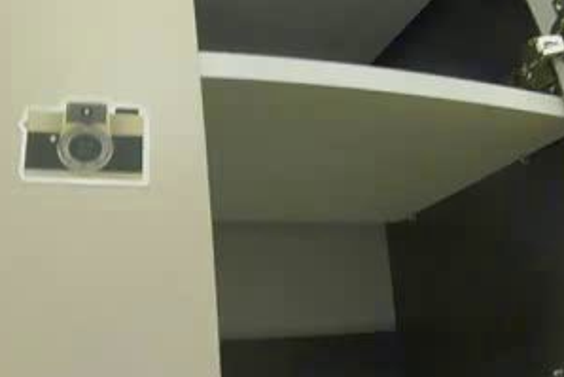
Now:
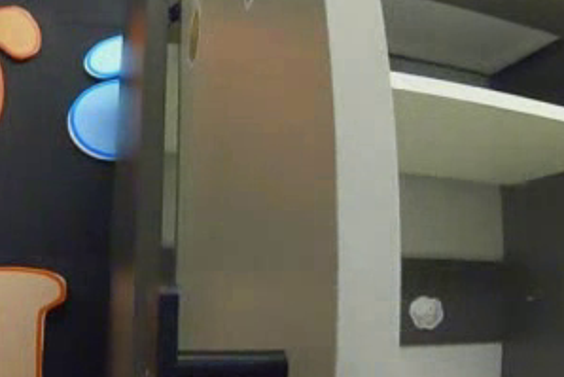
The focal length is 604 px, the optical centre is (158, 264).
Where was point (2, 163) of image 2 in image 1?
out of view
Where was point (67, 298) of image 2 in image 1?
out of view
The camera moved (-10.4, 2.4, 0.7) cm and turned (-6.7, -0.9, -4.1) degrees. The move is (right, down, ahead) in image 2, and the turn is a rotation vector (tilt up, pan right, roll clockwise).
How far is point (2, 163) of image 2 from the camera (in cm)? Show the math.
Same point in image 1: out of view, so can't triangulate
Depth ≈ 30.7 cm
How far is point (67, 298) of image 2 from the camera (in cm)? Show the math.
Same point in image 1: out of view, so can't triangulate
Depth ≈ 30.6 cm
